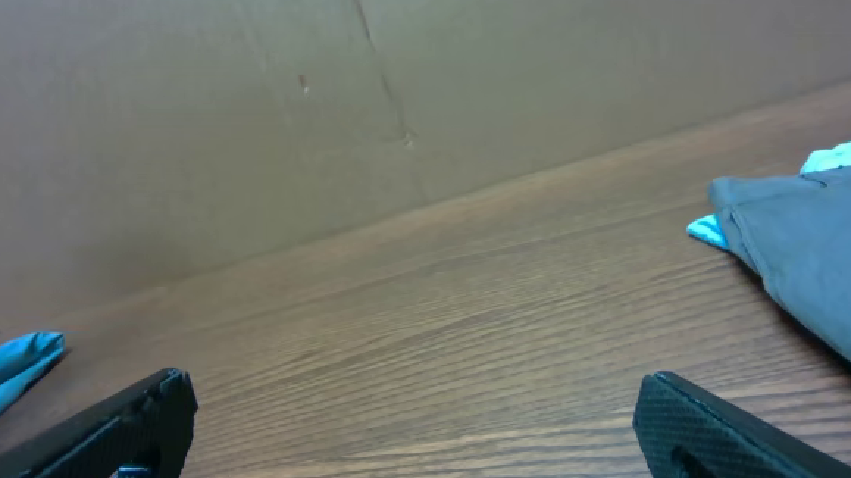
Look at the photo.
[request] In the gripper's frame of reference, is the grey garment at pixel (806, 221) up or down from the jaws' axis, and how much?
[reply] 5.7 cm down
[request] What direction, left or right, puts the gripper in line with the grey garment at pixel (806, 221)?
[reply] right
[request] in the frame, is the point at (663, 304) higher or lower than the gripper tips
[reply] higher
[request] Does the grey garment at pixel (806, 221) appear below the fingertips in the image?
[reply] no
